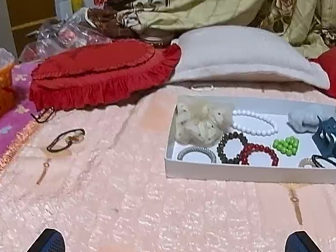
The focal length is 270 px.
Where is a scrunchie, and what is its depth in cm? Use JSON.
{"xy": [204, 125], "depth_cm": 43.0}
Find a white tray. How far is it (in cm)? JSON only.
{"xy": [266, 175], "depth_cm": 35.4}
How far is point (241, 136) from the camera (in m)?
0.438
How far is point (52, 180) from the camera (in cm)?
38.4
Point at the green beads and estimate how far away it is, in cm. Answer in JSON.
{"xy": [288, 145], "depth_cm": 41.2}
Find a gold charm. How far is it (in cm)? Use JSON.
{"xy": [45, 170], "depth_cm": 40.3}
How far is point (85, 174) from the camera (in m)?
0.391
